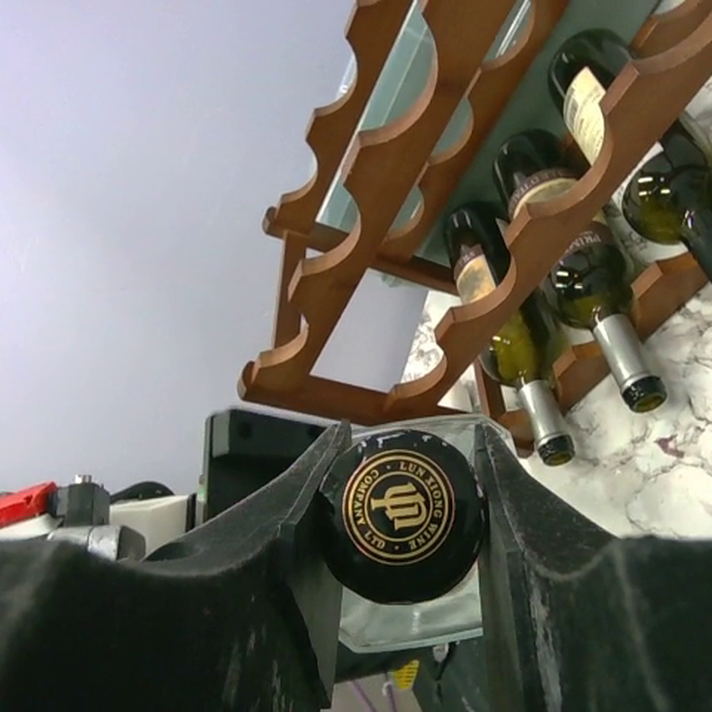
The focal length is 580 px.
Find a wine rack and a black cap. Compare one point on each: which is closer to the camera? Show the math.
Wine rack: at (681, 45), depth ≈ 28.8 cm
Black cap: at (401, 533), depth ≈ 9.7 cm
Compare the depths: 9.7 < 28.8
Closer to the camera: black cap
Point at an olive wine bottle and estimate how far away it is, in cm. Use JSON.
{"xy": [678, 196], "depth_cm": 38.4}
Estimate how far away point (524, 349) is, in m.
0.509
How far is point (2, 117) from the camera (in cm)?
67.1
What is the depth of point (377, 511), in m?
0.092
